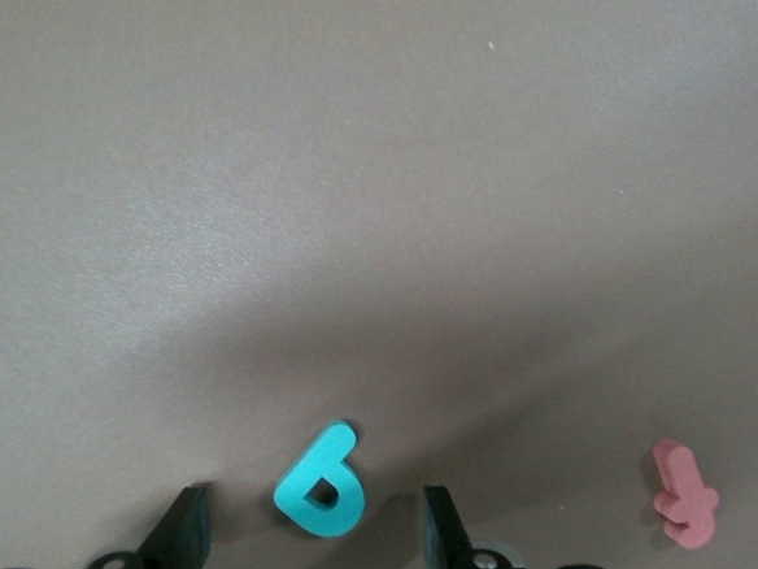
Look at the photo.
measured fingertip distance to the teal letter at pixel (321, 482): 0.014 meters
